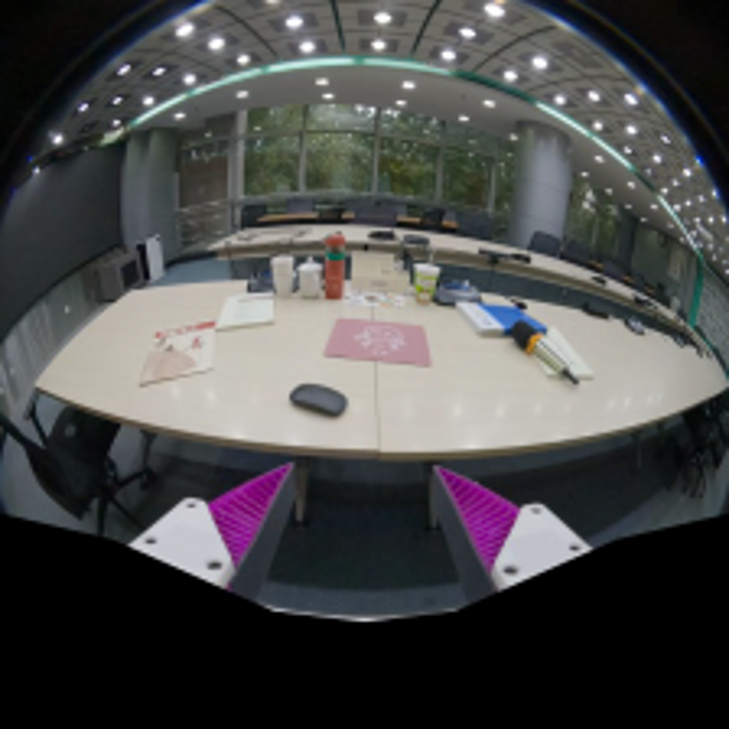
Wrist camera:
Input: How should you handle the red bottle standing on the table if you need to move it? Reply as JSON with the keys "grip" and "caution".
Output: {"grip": "close the fingers around the sides of its body", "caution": "keep it upright and avoid knocking the containers beside it"}
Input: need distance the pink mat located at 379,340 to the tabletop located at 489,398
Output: 0.32 m
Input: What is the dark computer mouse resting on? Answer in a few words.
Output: The light-coloured table
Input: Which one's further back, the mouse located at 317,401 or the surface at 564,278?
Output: the surface at 564,278
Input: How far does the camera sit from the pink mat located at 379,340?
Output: 0.75 m
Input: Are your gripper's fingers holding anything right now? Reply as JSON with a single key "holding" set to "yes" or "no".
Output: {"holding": "no"}
